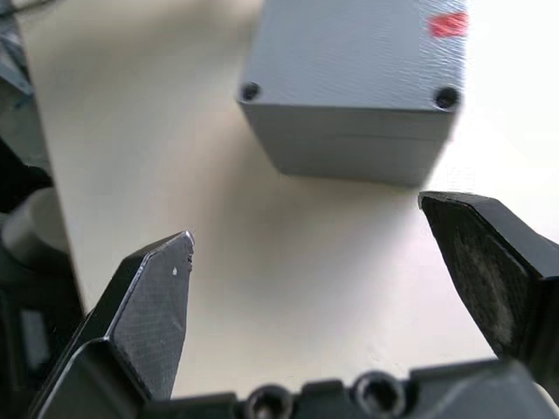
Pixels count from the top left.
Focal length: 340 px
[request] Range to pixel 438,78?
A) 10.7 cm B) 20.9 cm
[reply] A
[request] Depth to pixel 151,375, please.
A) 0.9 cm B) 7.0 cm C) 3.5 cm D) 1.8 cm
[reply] B
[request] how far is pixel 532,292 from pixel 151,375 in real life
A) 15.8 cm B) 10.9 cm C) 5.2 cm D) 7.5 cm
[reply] D
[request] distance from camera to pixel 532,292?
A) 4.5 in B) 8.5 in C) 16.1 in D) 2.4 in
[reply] D
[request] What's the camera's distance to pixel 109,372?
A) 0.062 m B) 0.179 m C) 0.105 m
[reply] A
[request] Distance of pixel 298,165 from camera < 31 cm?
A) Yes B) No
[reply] A
